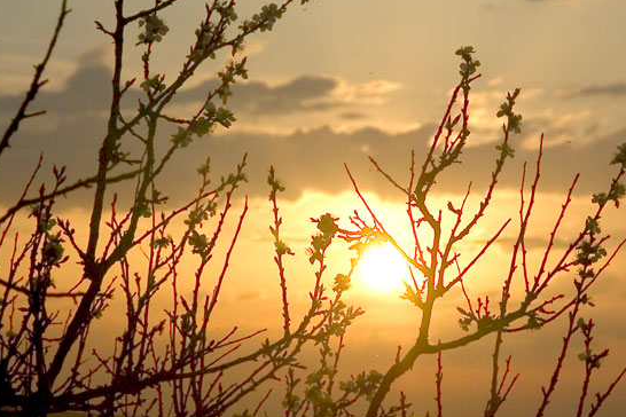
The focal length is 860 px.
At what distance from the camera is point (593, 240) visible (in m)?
5.07

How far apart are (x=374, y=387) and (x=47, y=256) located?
1.73 m

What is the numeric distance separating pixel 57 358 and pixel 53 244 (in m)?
0.96

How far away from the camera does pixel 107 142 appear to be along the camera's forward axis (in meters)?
3.44

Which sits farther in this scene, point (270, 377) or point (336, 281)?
point (336, 281)

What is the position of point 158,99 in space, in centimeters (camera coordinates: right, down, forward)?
(-66, -47, 371)

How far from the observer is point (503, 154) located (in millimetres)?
5220

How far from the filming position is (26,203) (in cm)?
270

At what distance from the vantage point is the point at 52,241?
4174 millimetres

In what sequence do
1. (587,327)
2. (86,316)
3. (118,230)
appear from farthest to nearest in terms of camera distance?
1. (587,327)
2. (118,230)
3. (86,316)

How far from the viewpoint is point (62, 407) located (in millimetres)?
3126

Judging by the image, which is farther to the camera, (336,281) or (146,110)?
(336,281)

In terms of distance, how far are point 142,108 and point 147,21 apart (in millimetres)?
678

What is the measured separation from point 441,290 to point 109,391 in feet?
7.16

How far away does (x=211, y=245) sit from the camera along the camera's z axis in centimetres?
507

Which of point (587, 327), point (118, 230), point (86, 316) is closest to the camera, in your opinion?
point (86, 316)

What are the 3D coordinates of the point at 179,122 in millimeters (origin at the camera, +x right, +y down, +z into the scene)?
(-599, -388, 3884)

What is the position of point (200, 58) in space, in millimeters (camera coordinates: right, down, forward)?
(-515, -682, 3957)

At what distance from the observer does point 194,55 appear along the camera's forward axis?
3987mm

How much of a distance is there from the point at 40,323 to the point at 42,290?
0.21m

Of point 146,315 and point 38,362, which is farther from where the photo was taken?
point 146,315

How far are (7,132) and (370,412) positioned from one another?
2.33 meters

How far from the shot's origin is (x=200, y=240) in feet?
16.1
